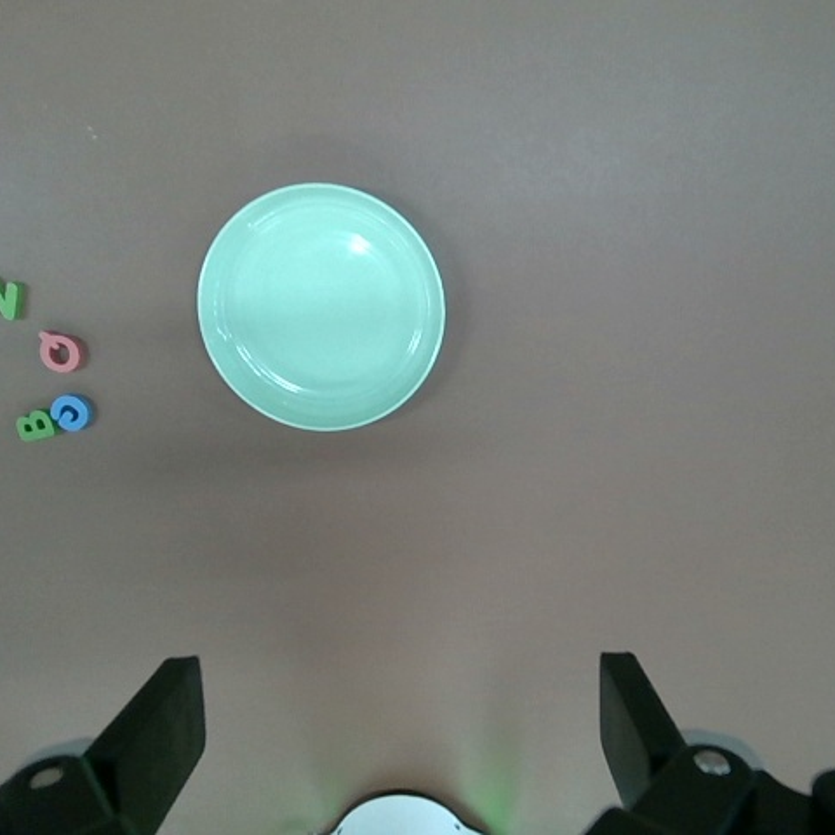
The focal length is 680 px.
how far forward along the gripper's axis is the plate at [320, 286] relative to the finger tips
In cm, please.
41.2 cm

For alignment with the plate at [320, 286], how should the TCP move sideways and vertically in the tool frame, in cm?
8.9 cm to the left, 12.4 cm up

